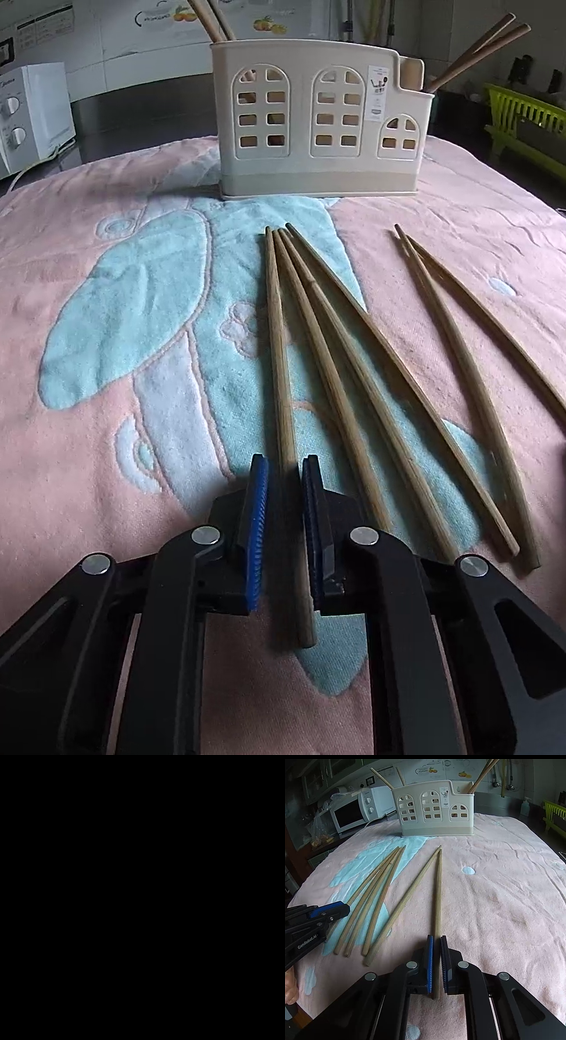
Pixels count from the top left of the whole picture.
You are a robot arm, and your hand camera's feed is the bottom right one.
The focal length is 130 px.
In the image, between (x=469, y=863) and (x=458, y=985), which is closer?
(x=458, y=985)

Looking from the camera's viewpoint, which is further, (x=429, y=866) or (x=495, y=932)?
(x=429, y=866)

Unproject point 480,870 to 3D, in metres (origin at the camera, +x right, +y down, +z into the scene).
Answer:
(0.084, -0.046, 0.191)

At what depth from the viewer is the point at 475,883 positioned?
0.171 metres

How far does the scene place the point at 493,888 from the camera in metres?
0.160

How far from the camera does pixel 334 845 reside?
2.379ft

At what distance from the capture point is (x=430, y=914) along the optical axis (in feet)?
0.496

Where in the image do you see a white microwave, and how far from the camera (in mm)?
[353, 813], 700 mm

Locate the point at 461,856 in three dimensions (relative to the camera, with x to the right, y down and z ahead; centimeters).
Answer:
(6.3, -7.7, 22.3)

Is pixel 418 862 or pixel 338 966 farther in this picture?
pixel 418 862

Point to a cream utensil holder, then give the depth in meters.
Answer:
[435,813], 0.263 meters

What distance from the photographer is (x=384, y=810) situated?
2.505 ft

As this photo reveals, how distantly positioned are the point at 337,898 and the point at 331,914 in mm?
82

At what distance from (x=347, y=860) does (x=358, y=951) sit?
279mm

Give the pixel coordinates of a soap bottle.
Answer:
(525, 807)

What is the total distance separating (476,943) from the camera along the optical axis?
118 mm

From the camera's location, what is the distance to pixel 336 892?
21.9 centimetres

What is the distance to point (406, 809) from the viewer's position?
271 millimetres

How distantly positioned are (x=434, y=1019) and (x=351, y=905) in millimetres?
188

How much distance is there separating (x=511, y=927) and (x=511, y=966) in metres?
0.045
